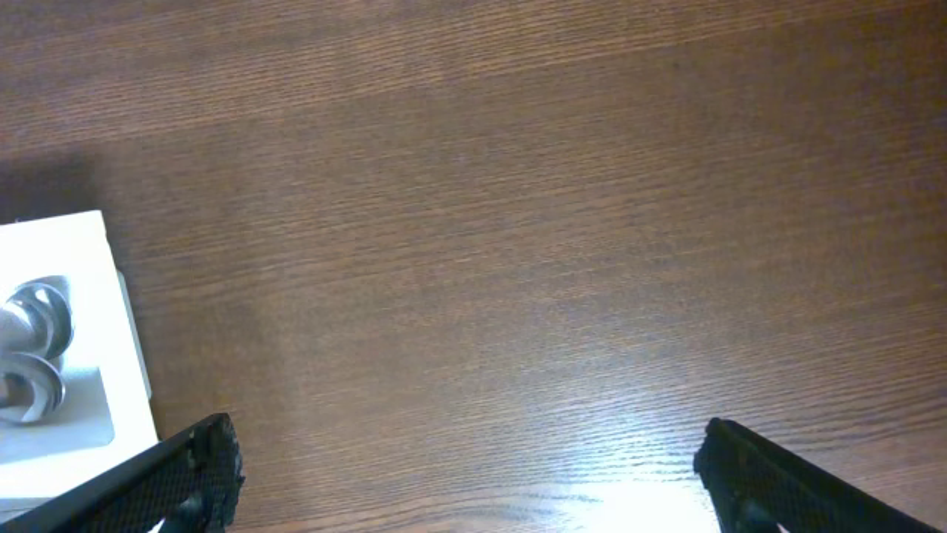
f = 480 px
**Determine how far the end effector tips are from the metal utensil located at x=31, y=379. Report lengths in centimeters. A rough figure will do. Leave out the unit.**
28

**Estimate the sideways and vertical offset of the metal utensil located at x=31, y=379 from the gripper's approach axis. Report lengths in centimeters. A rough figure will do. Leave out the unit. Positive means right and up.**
[-23, -9]

